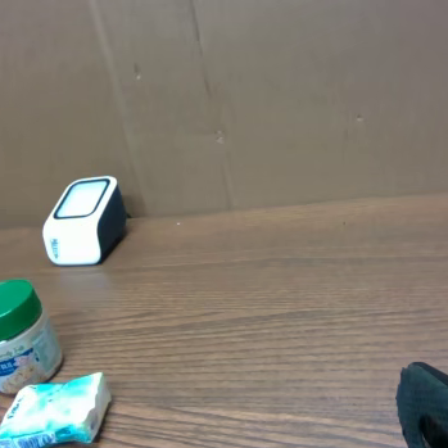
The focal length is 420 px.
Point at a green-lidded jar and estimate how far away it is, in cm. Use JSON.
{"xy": [5, 325], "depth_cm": 34.4}
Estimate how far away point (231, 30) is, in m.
0.54
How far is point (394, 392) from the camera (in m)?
0.30
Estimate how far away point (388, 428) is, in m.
0.27
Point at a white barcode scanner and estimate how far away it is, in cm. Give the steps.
Location: (82, 232)
Edges: (44, 226), (126, 217)
Apparent size = sqrt((126 - 44)**2 + (226 - 217)**2) = 82 px
Real size ~ 11.7 cm
Distance from the camera = focal length * real size / apparent size = 420 * 11.7 / 82 = 59.9 cm
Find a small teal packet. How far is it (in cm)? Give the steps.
Location: (54, 416)
Edges: (0, 425), (108, 404)
Apparent size = sqrt((108 - 0)**2 + (425 - 404)**2) = 110 px
Real size ~ 8.0 cm
Distance from the camera = focal length * real size / apparent size = 420 * 8.0 / 110 = 30.5 cm
